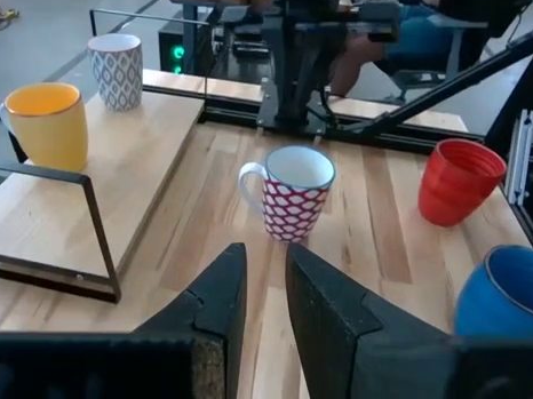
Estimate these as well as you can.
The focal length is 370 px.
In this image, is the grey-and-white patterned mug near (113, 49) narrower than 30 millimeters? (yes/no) no
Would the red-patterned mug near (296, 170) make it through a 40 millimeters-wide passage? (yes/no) no
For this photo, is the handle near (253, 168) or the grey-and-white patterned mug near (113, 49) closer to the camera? the handle
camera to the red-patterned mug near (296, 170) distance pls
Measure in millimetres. approximately 469 millimeters
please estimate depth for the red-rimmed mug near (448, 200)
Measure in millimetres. approximately 498 millimeters
